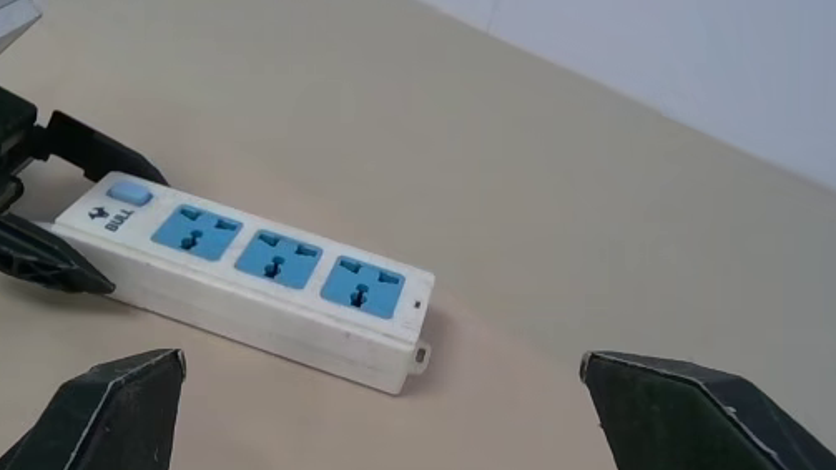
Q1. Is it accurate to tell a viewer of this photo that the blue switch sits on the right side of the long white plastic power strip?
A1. no

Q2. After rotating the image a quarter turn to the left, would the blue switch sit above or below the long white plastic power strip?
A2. below

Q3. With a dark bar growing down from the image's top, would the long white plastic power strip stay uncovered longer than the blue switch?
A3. yes

